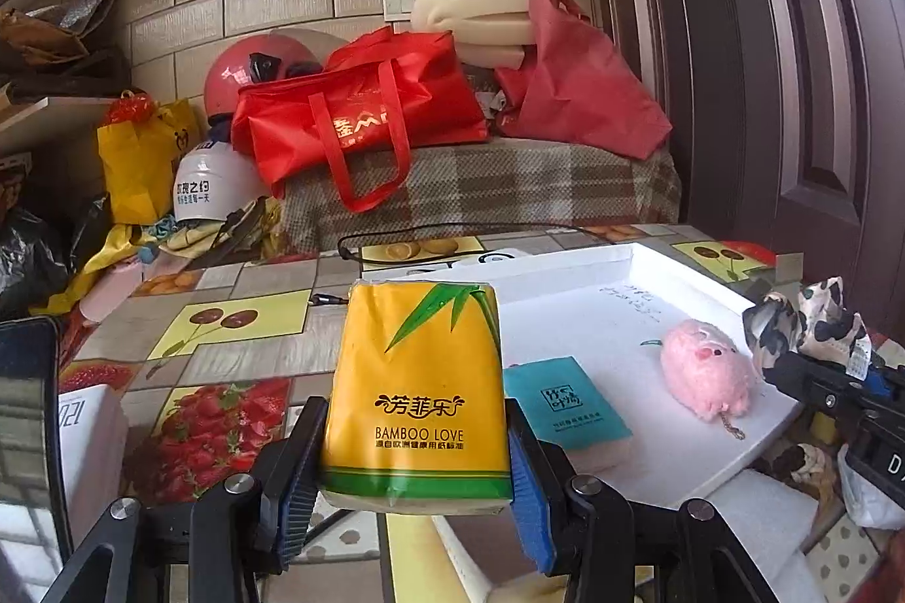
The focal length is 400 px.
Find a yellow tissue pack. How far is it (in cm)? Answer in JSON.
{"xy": [415, 395], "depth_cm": 10.3}
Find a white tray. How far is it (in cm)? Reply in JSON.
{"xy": [580, 290], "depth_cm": 36.4}
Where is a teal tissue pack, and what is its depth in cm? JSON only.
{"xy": [572, 407], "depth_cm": 18.6}
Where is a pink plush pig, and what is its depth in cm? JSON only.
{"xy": [707, 375], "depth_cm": 18.7}
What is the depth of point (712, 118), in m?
0.562
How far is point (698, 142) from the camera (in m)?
0.584
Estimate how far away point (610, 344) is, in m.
0.282
